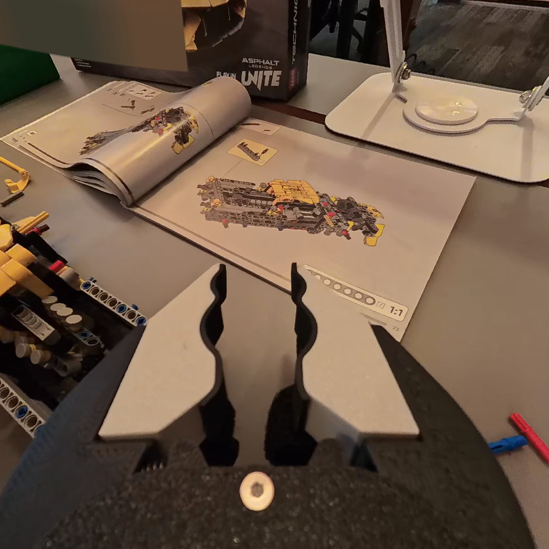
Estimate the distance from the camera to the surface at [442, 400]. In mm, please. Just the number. 69
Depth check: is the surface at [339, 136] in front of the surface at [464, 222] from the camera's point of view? nope
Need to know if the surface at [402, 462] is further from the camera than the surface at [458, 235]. nope
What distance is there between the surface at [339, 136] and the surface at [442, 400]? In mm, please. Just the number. 323
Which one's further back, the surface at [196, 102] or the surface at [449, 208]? surface at [196, 102]
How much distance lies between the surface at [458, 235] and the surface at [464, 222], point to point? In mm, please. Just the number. 17
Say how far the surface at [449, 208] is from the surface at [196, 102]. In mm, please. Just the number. 269
